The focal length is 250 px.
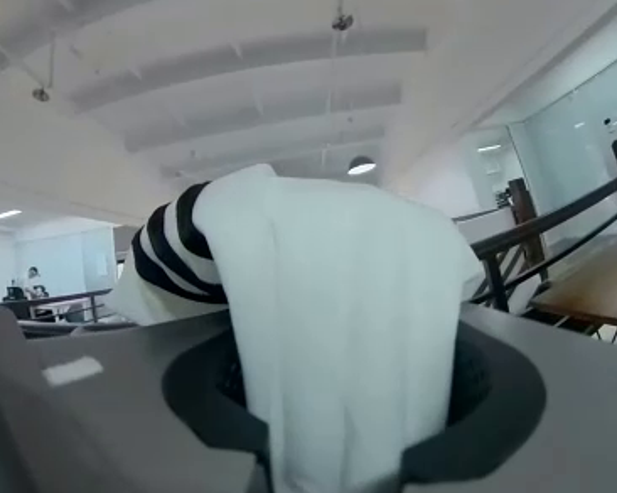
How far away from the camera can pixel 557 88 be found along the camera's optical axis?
6.521 feet

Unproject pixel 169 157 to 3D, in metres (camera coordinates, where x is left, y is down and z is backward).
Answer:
(2.836, -1.593, -4.758)

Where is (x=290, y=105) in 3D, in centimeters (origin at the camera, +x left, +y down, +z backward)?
(38.4, -238.8, -400.5)

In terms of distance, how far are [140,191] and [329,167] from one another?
4366 millimetres

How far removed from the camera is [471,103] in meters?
2.441

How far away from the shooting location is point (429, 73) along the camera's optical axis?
3.014 m

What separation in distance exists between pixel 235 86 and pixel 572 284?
4.166m

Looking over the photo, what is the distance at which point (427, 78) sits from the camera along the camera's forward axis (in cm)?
311.2

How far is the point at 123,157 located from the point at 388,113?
5.293m

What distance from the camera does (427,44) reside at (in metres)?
2.646

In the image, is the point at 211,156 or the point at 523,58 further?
the point at 211,156

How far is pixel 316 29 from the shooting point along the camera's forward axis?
2355mm

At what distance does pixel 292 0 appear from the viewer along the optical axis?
6.199 ft

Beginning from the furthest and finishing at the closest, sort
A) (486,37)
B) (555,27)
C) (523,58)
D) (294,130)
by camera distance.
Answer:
(294,130) > (486,37) > (523,58) > (555,27)

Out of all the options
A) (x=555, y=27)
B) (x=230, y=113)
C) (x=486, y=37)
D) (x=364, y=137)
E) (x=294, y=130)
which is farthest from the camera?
(x=364, y=137)

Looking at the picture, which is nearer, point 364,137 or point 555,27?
point 555,27

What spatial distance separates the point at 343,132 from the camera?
4999mm

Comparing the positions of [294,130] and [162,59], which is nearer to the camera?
[162,59]

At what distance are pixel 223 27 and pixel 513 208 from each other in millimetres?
4001

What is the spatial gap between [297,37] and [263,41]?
1.402 ft

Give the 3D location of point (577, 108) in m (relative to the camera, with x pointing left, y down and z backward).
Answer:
(-3.699, -1.638, -1.970)

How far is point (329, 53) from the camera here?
110.46 inches

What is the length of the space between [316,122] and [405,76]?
188.5cm
